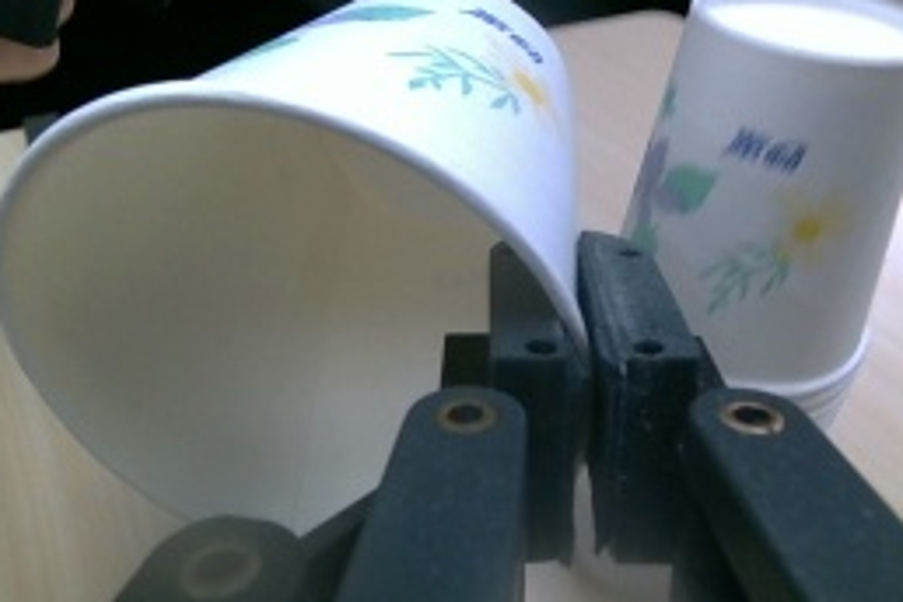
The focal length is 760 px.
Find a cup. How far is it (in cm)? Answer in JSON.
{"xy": [806, 64], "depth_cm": 14.6}
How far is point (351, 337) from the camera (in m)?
0.159
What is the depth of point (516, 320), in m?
0.082
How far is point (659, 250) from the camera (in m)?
0.180
